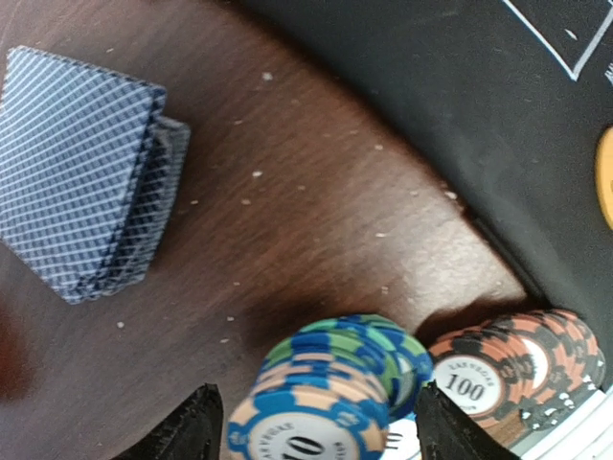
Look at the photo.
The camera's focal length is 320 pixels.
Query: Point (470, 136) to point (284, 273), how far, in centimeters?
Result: Straight line: 7.7 cm.
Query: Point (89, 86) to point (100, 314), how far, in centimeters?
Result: Straight line: 9.4 cm.
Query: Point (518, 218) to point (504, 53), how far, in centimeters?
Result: Straight line: 6.0 cm.
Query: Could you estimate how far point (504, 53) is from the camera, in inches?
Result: About 3.5 in from the camera.
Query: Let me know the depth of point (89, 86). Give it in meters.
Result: Its depth is about 0.074 m.
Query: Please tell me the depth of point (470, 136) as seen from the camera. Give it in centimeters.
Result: Roughly 9.0 cm from the viewpoint.
